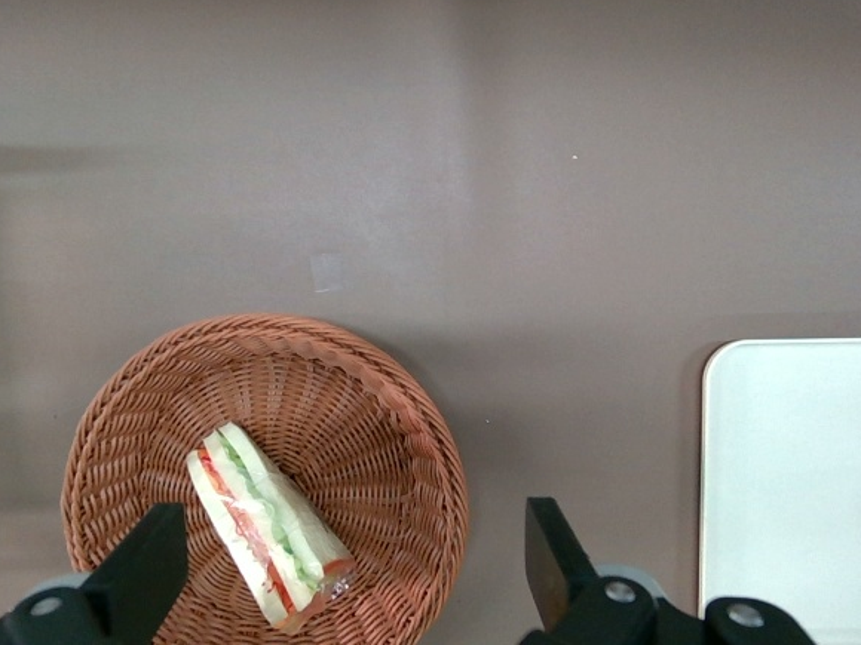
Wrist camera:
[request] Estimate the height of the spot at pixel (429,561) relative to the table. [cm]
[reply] Around 4.5 centimetres
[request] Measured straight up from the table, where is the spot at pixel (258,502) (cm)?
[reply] Around 8.2 centimetres
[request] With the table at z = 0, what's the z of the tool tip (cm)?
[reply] Around 30.7 centimetres
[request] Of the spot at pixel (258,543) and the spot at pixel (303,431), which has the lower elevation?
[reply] The spot at pixel (303,431)
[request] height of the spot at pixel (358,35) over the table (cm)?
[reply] Around 0.0 centimetres
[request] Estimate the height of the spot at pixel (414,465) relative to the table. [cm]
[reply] Around 1.8 centimetres
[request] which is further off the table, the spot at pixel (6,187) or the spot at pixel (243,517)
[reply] The spot at pixel (243,517)
